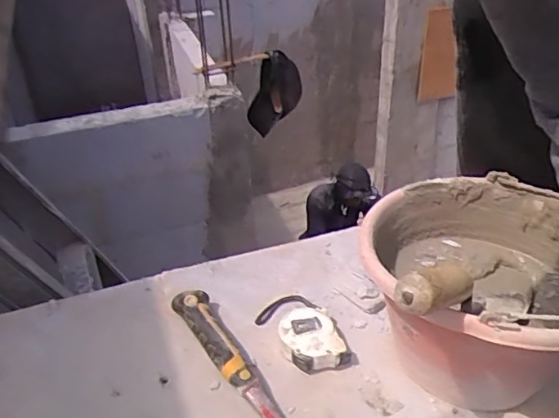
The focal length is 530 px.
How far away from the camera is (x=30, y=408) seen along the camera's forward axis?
23.40 inches

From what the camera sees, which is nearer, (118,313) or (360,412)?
(360,412)

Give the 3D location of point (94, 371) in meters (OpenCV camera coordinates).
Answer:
(-0.222, 0.195, 0.630)

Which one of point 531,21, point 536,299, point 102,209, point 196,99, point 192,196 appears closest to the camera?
point 531,21

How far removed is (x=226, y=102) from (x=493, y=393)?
47.78 inches

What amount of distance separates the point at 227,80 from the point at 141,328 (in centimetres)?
105.5

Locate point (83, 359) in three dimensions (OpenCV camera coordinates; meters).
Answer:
(-0.241, 0.186, 0.649)

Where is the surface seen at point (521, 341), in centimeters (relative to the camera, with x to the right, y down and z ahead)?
(19.3, 10.6, 42.0)

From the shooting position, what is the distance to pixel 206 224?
1.90 m

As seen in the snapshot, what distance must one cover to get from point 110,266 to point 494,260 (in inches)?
40.32

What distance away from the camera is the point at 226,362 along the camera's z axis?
572mm

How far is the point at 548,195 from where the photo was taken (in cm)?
56.1

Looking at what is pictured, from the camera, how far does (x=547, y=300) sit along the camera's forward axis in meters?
0.54

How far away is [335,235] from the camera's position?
2.532 ft

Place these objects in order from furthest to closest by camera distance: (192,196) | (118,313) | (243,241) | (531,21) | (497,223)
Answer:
(243,241) → (192,196) → (118,313) → (497,223) → (531,21)

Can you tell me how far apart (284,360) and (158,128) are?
1096 millimetres

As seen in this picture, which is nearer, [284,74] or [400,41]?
[284,74]

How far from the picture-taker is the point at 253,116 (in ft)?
5.54

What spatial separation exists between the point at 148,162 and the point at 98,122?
171 mm

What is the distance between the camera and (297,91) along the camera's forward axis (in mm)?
1668

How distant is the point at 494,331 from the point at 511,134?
23.2 centimetres

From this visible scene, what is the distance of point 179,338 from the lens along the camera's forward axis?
24.72 inches
